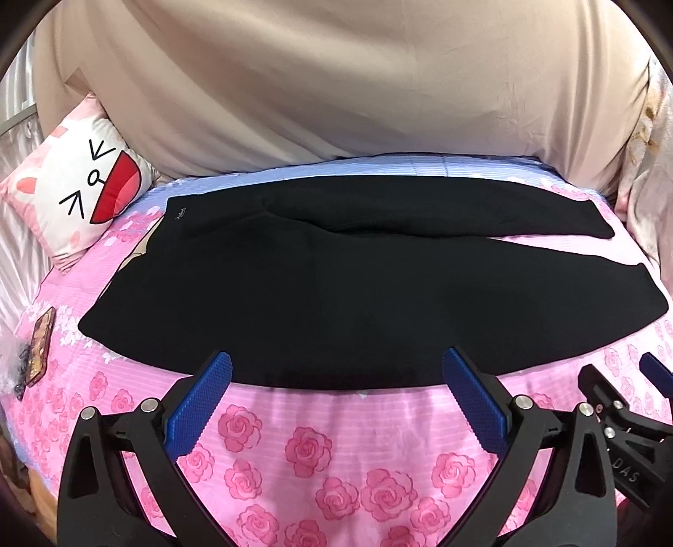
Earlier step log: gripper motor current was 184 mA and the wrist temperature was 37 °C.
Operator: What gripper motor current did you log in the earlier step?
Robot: The gripper motor current logged was 184 mA.
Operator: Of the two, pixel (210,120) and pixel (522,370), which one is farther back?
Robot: pixel (210,120)
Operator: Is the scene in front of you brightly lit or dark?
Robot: The scene is brightly lit.
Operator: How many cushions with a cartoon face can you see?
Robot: There is one cushion with a cartoon face.
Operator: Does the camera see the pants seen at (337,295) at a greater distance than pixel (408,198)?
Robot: no
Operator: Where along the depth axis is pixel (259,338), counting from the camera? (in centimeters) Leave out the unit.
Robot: 21.9
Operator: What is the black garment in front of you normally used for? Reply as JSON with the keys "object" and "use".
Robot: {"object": "black pants", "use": "worn to cover the legs and lower body"}
